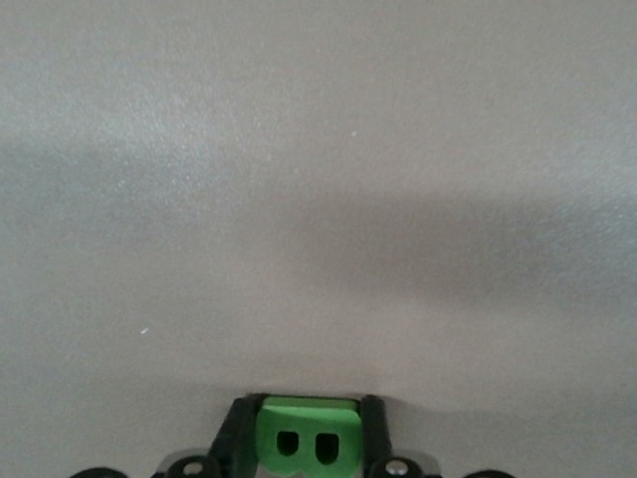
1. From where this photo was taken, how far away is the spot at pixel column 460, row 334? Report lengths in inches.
6.0 inches.
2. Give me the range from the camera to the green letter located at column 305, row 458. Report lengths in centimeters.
14.9 centimeters.
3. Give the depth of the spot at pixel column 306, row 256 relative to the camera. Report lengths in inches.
6.1 inches.
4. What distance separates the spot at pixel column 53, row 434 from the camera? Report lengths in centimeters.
16.8 centimeters.
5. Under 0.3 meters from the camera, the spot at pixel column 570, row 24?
Yes.
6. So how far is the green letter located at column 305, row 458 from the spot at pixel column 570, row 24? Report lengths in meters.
0.146 meters.
